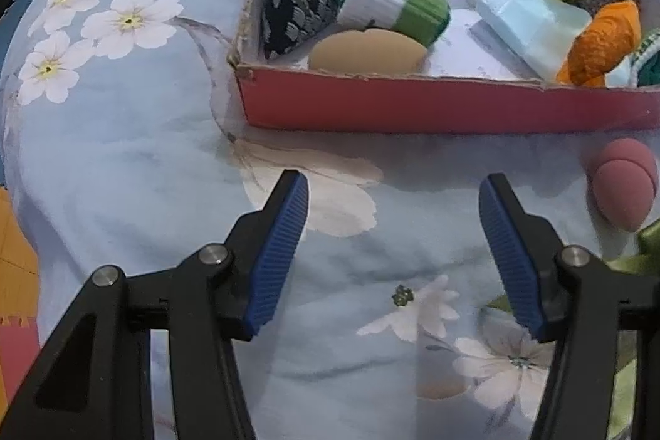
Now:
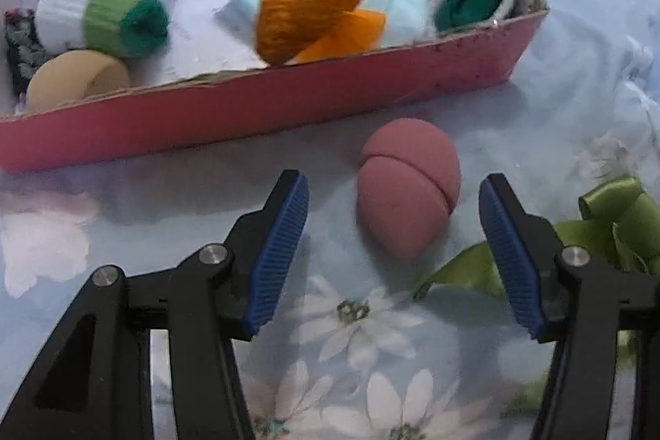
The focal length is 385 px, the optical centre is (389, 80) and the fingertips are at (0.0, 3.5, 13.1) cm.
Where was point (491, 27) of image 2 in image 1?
out of view
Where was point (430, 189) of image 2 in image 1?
[651, 185]
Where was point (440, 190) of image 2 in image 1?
[654, 193]
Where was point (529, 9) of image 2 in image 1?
out of view
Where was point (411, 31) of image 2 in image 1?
[619, 79]
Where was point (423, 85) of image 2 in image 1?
[624, 120]
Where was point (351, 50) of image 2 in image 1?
[601, 84]
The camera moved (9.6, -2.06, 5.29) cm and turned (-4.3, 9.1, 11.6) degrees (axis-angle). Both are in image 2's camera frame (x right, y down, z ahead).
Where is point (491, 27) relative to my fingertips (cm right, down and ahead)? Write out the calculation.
In image 1: out of view, so can't triangulate
Estimated depth ~ 15.2 cm
Right of the camera = (x - centre x) * depth / focal length = (491 - 389) * 15.2 / 385 = 4.0 cm
Down from the camera = (y - centre y) * depth / focal length = (27 - 80) * 15.2 / 385 = -2.1 cm
Offset = (right, down, depth) - fingertips = (4.0, -2.1, 15.2) - (0.0, 3.5, 13.1) = (4.0, -5.6, 2.1) cm
Is that point where the fingertips would close? no
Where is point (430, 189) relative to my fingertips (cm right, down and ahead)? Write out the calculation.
In image 1: (651, 185)
Lens distortion: too large to triangulate
Estimated depth ~ 12.2 cm
Right of the camera = (x - centre x) * depth / focal length = (430 - 389) * 12.2 / 385 = 1.3 cm
Down from the camera = (y - centre y) * depth / focal length = (189 - 80) * 12.2 / 385 = 3.5 cm
Offset = (right, down, depth) - fingertips = (1.3, 3.5, 12.2) - (0.0, 3.5, 13.1) = (1.3, 0.0, -0.9) cm
Is that point where the fingertips would close? yes
